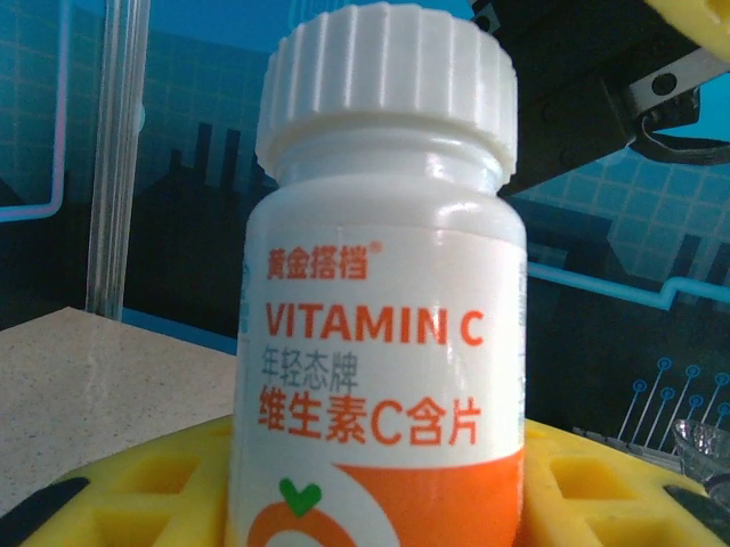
- farther one between the spot at (586, 418) and the spot at (76, 377): spot at (586, 418)
- straight-line distance the spot at (455, 398) to the spot at (676, 311) (cm): 65.4
- camera-to-spot at (123, 146) distance (cm): 63.1
- nearer the camera, the spot at (494, 458) or the spot at (184, 214): spot at (494, 458)
